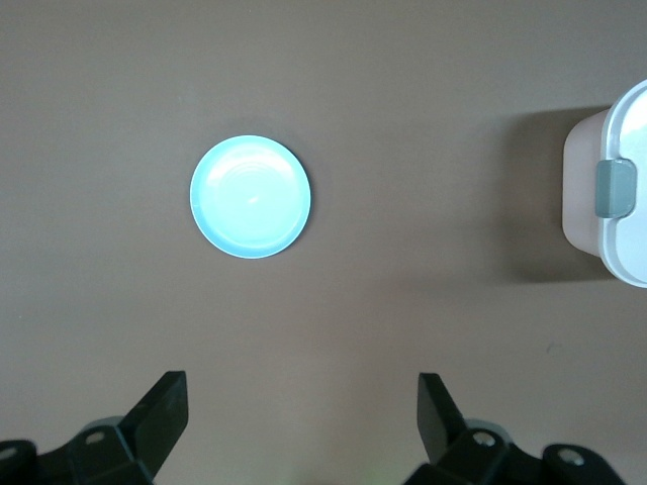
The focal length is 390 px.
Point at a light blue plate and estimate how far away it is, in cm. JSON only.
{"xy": [249, 196], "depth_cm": 60.3}
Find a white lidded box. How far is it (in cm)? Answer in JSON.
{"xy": [617, 192], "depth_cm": 42.9}
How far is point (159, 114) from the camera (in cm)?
59.6
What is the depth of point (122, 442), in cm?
10.4
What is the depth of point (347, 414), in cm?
65.7
